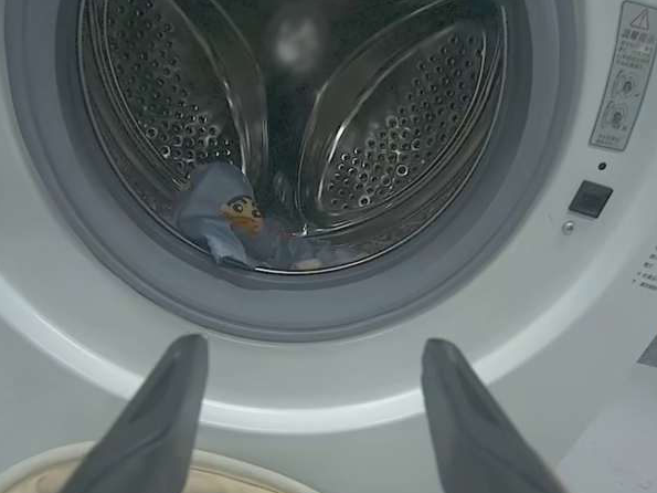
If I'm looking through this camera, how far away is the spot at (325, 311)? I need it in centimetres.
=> 38.1
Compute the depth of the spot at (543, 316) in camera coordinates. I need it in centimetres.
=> 37.9
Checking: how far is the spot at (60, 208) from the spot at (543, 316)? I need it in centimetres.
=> 32.8
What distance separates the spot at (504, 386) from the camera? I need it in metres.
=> 0.390
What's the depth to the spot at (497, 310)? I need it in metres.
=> 0.382
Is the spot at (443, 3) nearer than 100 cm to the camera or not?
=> yes
